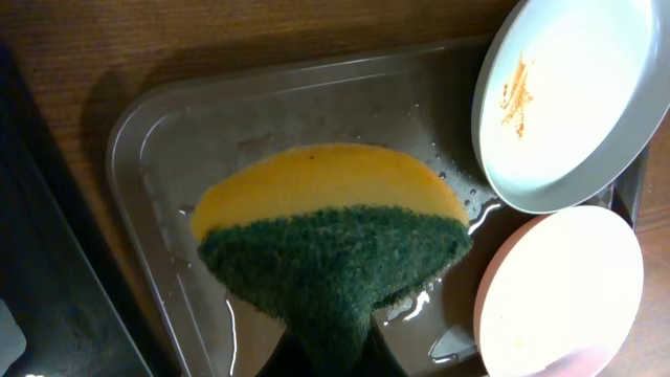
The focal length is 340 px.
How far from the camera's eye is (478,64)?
0.796ft

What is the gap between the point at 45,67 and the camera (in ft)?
0.563

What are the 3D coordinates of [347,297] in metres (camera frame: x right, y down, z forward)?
(0.002, 0.021, 0.065)

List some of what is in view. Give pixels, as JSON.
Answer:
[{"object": "yellow-and-green sponge", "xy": [330, 236]}]

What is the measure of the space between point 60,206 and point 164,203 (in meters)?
0.054

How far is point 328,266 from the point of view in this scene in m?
0.064

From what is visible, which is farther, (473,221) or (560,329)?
(560,329)

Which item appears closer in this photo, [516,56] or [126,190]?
[126,190]

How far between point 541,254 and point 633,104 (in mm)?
151

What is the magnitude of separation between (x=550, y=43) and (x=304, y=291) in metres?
0.266

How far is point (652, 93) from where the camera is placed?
278mm

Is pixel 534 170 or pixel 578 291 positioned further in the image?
pixel 578 291

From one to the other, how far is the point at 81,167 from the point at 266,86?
0.113 meters

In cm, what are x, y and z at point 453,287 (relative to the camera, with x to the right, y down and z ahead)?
(10.3, 8.6, 29.8)

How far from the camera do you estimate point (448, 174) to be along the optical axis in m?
0.262

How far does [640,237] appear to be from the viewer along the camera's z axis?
1.174 feet

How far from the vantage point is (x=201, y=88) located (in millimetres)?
193

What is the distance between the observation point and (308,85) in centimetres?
21.2
